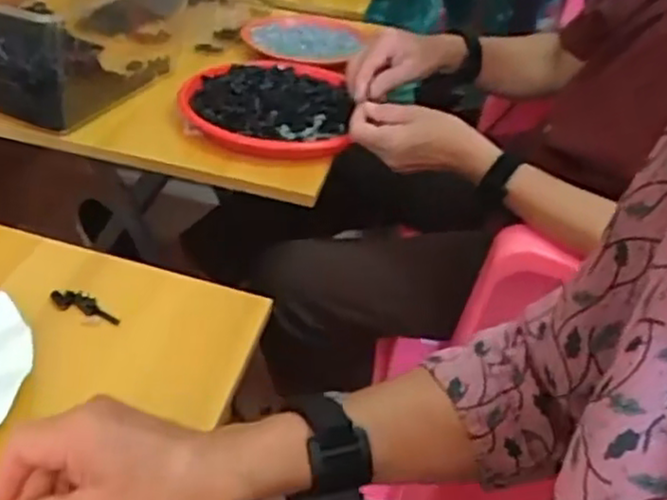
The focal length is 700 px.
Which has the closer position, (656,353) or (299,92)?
(656,353)

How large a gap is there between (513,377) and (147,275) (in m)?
0.30

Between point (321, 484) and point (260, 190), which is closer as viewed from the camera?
point (321, 484)

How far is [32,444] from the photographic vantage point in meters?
0.35

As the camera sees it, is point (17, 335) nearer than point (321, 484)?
No

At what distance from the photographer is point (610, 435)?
0.29m

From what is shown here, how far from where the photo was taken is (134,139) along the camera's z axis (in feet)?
2.39

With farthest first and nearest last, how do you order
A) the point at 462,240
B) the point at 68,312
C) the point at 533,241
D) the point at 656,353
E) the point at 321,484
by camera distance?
the point at 462,240 > the point at 533,241 > the point at 68,312 > the point at 321,484 > the point at 656,353

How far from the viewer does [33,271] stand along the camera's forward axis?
554 millimetres

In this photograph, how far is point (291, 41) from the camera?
3.397 feet

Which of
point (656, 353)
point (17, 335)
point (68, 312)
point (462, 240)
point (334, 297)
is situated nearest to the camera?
point (656, 353)

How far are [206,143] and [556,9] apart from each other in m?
1.63

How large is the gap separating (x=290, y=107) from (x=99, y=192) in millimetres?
556

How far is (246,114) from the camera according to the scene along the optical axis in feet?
2.60

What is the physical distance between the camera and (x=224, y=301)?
1.873 ft

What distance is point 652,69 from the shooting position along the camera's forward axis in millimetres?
791

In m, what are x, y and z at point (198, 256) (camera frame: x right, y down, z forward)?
(-0.231, 0.010, 1.161)

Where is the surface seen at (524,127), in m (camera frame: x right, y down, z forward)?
(0.274, -0.182, 1.068)

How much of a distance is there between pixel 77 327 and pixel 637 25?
0.69 meters

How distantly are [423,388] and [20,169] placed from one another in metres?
0.97

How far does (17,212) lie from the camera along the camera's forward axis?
4.045 feet

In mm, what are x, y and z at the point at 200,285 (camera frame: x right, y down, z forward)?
(-113, 30, 577)

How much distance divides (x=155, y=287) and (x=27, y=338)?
0.12 metres
